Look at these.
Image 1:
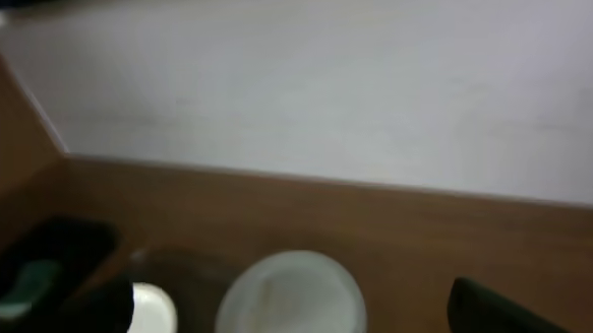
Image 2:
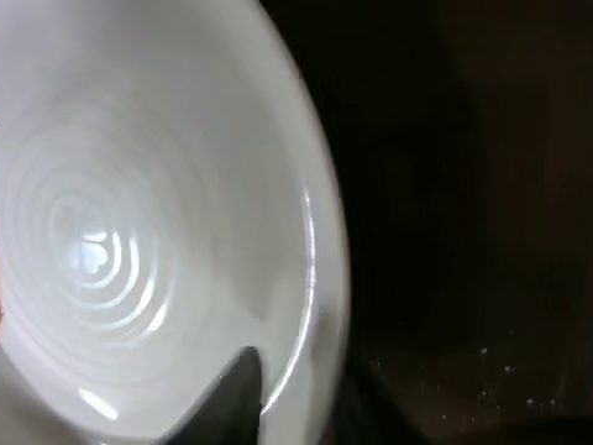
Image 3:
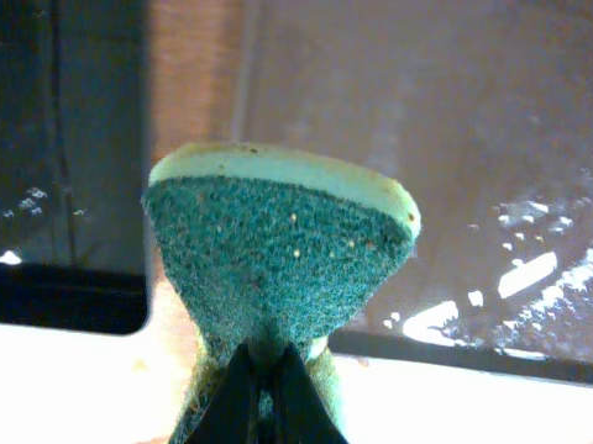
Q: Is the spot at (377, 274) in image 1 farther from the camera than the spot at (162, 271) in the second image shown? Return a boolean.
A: true
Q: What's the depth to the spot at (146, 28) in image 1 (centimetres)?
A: 61.5 centimeters
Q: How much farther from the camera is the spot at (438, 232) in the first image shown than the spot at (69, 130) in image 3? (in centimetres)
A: 26.3 centimeters
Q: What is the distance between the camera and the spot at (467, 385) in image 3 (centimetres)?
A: 36.6 centimeters
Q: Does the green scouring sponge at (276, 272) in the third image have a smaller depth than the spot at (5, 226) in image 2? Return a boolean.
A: true
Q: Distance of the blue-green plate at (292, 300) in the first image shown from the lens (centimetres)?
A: 44.3 centimeters
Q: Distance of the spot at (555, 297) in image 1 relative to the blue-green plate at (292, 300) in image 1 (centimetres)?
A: 32.6 centimeters
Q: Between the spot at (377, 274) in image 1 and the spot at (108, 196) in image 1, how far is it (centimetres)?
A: 62.8 centimeters
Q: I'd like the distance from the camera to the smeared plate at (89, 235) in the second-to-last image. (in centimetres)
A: 12.3 centimeters
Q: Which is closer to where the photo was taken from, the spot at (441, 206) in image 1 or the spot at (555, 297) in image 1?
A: the spot at (555, 297) in image 1
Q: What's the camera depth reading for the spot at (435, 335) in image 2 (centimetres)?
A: 9.4 centimeters
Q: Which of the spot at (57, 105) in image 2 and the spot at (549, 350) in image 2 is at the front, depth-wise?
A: the spot at (549, 350) in image 2
